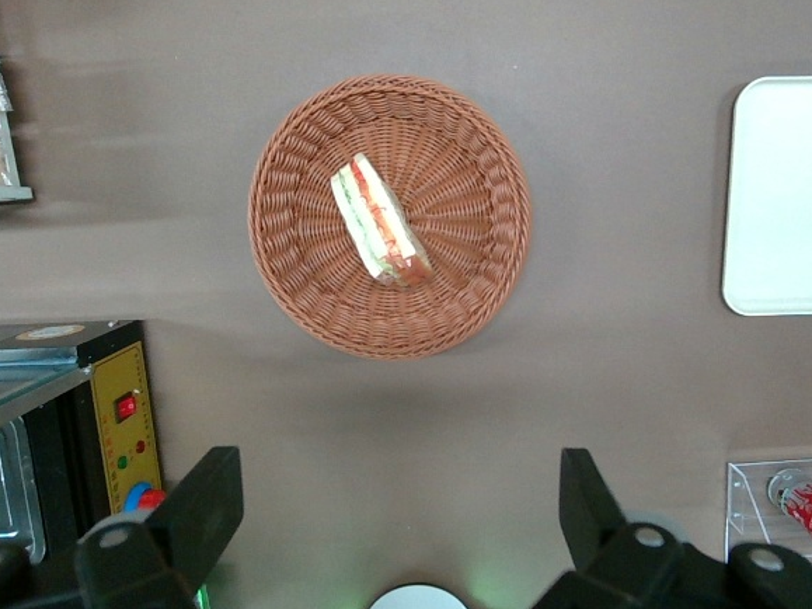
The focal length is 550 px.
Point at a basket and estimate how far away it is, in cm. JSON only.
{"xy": [477, 282], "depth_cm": 60.2}
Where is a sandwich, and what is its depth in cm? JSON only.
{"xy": [379, 219], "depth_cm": 51.7}
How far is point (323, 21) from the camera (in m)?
0.583
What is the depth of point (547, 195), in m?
0.614
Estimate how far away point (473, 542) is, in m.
0.681
